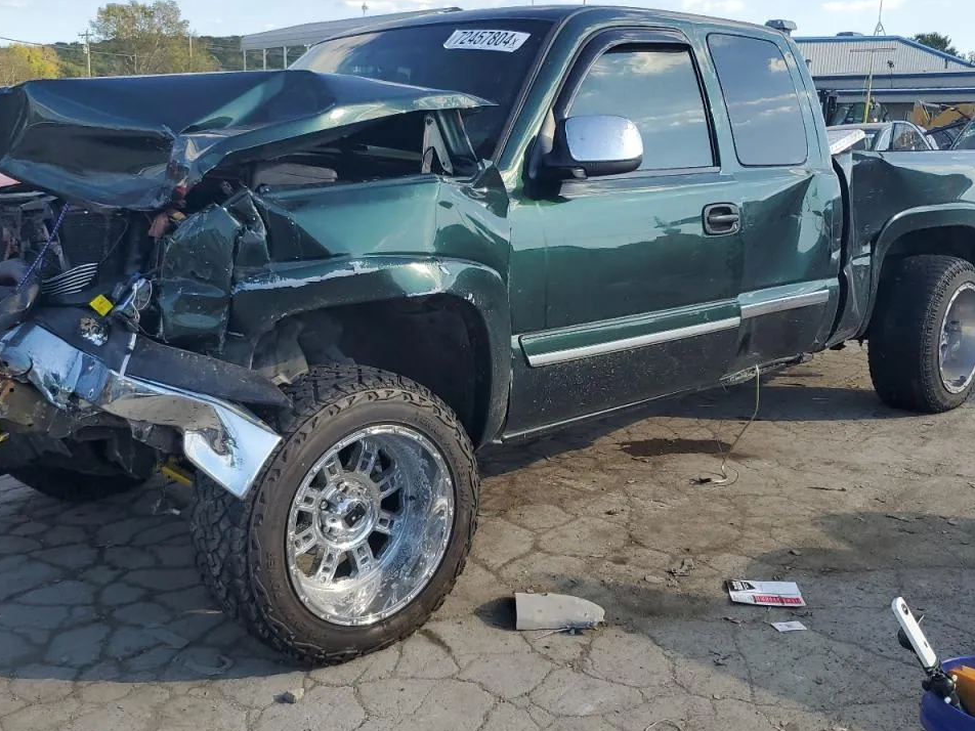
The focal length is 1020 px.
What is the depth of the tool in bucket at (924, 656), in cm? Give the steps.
Edge pixels: (892, 600), (958, 707)
Actual size ≈ 26.9 cm
Apparent size = sqrt((958 - 892)^2 + (707 - 600)^2) = 126 px
Distance from the camera = focal length * actual size / apparent size = 1020 * 26.9 / 126 = 217.8 cm
